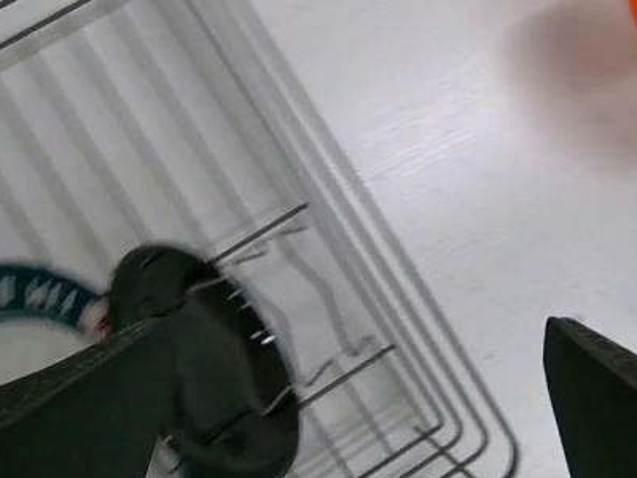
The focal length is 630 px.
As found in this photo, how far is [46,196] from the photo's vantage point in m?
0.435

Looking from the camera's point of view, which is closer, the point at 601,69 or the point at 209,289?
the point at 209,289

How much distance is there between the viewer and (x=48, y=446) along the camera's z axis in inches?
3.89

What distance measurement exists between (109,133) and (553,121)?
0.312 m

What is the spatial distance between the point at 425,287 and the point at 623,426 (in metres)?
0.336

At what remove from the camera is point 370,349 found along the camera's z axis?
16.77 inches

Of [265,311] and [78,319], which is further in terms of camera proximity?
[265,311]

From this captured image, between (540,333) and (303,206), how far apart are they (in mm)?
190

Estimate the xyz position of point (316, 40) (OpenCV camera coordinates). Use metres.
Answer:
(-0.001, -0.139, 0.447)

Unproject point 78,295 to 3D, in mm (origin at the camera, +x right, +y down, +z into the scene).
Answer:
(-139, 33, 377)

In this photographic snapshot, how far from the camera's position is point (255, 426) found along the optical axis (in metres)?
0.354

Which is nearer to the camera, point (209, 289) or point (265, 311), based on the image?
point (209, 289)

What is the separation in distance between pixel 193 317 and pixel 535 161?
0.262m

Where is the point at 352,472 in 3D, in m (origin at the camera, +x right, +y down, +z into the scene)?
(0.024, 0.159, 0.418)

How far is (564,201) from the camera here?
17.21 inches

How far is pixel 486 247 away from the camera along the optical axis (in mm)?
434

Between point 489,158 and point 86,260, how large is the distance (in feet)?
0.938

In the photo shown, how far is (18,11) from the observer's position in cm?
44.6

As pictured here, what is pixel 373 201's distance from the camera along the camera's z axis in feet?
1.432

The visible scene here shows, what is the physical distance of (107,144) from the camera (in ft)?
1.439

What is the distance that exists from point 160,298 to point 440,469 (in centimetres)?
22.5
